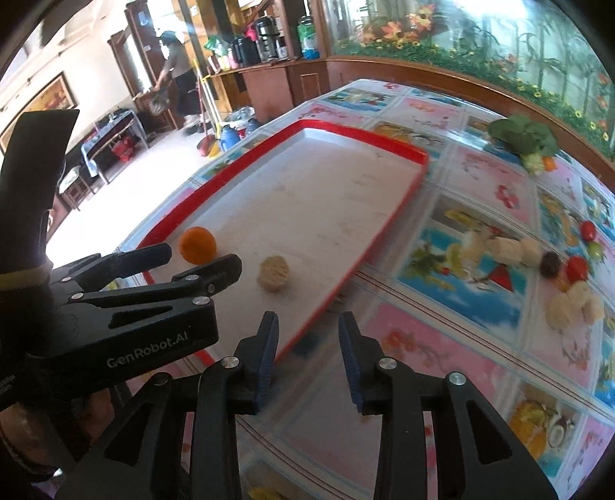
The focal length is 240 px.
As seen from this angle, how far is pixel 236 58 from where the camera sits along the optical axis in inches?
44.61

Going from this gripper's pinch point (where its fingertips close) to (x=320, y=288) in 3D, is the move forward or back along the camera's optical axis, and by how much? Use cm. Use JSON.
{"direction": "forward", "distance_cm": 5.5}

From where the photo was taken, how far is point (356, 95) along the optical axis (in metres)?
0.421

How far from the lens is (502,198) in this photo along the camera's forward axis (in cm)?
20.9

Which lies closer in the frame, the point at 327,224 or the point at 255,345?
the point at 255,345

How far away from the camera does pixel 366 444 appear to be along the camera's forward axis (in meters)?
0.114

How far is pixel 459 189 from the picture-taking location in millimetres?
227

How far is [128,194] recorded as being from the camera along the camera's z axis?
2005 millimetres

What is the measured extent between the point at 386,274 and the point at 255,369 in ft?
0.468

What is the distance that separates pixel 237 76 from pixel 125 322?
2.238 m

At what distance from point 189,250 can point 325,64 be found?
1427mm

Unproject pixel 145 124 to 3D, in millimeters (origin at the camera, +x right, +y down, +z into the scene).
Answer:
(-2840, -2362, 2998)

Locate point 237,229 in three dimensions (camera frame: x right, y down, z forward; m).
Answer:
(-0.070, -0.028, 0.236)

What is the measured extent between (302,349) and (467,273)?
0.152m

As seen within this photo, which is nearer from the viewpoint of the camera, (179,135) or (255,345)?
(255,345)

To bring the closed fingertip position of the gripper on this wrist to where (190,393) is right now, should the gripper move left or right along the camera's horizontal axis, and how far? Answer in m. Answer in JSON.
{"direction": "left", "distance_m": 0.038}

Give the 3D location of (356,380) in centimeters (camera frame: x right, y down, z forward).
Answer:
(1.7, 4.1, 6.9)

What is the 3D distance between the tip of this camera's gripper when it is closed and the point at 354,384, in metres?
0.062

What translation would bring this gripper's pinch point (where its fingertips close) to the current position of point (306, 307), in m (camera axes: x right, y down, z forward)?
(0.000, 0.002, 0.048)

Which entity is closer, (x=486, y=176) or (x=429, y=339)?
(x=429, y=339)

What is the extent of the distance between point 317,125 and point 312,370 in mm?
311

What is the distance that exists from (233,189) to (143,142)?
3.814 metres

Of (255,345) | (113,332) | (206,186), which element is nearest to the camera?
(113,332)

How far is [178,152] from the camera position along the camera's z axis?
88.53 inches

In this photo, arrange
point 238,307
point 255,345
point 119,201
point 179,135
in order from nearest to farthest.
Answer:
point 255,345 → point 238,307 → point 119,201 → point 179,135

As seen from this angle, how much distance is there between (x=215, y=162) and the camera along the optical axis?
1.046ft

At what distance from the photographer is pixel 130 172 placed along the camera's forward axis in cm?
236.9
